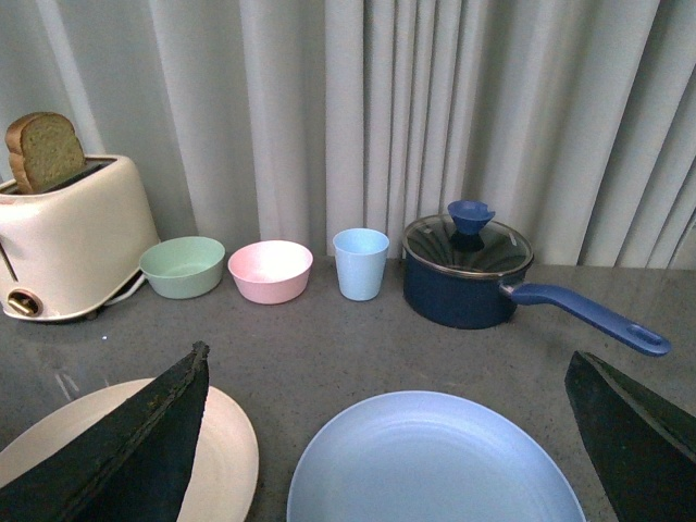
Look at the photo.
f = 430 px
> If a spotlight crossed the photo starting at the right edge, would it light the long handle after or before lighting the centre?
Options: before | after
before
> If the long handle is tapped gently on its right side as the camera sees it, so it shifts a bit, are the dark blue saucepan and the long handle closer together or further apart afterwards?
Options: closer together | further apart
closer together
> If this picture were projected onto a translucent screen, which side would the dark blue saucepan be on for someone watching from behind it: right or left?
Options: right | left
left
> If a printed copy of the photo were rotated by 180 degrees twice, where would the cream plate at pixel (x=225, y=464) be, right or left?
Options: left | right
left
